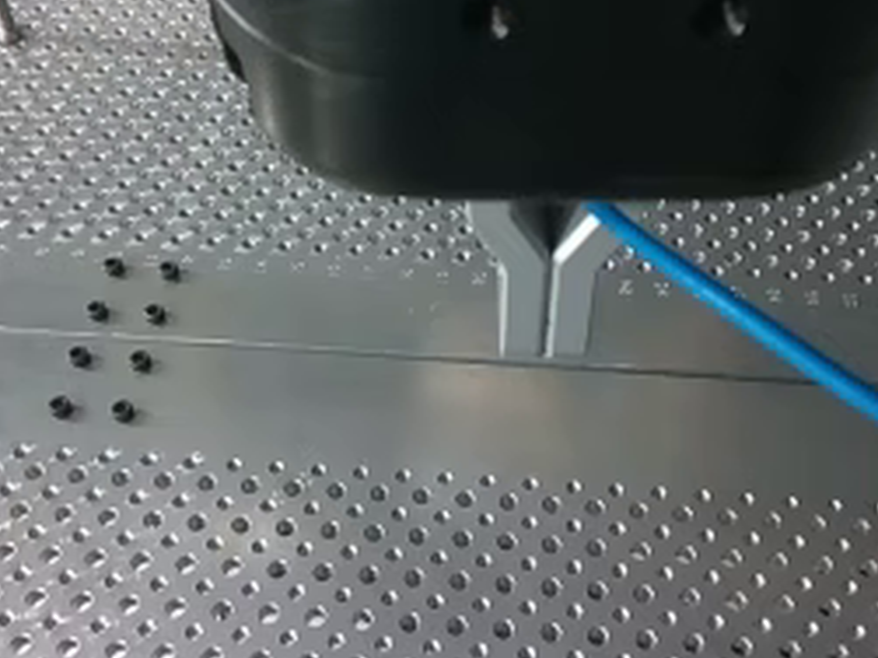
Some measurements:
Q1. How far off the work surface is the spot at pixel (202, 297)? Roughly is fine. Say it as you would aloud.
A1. zero millimetres

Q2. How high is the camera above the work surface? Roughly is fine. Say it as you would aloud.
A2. four hundred thirty-nine millimetres

